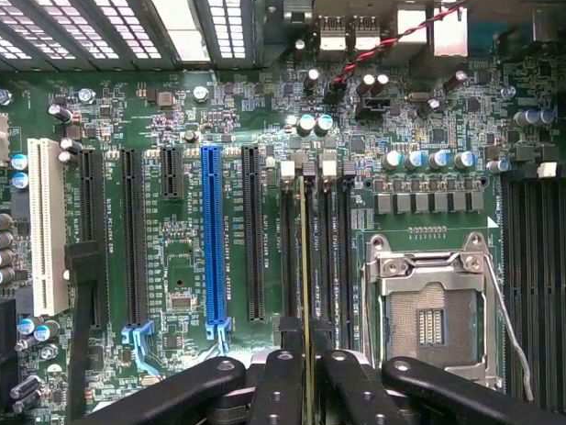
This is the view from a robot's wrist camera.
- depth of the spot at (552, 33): 18.1 centimeters
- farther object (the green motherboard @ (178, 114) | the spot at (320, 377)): the green motherboard @ (178, 114)
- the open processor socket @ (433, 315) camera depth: 19.7 centimeters
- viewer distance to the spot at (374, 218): 19.8 centimeters
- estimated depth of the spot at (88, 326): 18.0 centimeters
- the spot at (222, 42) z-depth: 16.6 centimeters
